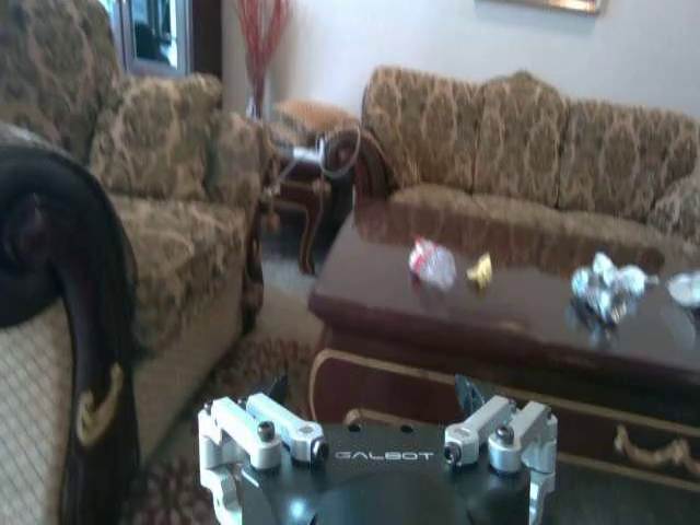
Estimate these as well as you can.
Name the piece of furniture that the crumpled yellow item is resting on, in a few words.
The dark wooden coffee table
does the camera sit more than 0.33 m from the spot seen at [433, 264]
yes
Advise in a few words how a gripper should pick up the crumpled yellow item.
Pinch it gently from both sides
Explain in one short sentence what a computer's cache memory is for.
Cache memory keeps frequently used data close to the processor so it can be accessed faster.
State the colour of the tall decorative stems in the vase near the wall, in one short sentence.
The tall stems are red.
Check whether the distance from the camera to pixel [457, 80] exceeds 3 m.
no
